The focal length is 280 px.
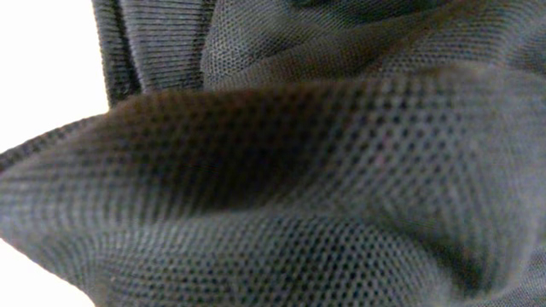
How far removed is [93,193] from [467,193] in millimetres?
79

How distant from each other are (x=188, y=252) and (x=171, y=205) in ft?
0.054

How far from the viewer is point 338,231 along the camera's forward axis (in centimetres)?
6.8

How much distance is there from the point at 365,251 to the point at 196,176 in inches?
1.74

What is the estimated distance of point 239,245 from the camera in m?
0.068

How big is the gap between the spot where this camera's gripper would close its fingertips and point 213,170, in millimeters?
50

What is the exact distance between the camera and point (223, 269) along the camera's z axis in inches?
2.63

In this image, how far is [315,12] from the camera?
0.092m

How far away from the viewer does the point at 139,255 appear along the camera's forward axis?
68 millimetres

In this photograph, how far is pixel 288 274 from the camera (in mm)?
67

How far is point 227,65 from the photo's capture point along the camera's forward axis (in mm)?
95

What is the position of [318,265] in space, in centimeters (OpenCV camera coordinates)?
(1.1, 2.7, 6.7)

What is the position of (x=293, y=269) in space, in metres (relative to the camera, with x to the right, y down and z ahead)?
(0.005, 0.028, 0.067)

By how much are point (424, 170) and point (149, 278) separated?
68 mm

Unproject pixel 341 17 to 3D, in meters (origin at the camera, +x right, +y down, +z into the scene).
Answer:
(0.023, -0.046, 0.094)

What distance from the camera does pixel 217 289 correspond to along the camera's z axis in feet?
0.216

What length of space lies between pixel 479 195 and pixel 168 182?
66 mm

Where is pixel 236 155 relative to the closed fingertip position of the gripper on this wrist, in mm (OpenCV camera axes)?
(-7, -33, -38)

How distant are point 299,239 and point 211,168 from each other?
0.093 feet

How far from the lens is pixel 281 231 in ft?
0.225
